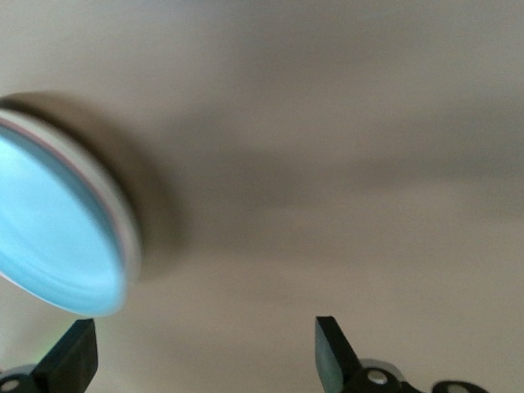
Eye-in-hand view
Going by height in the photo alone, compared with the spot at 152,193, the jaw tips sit lower.
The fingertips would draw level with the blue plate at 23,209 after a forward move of 16 cm.
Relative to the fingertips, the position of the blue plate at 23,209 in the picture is higher.
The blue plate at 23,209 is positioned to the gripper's left.
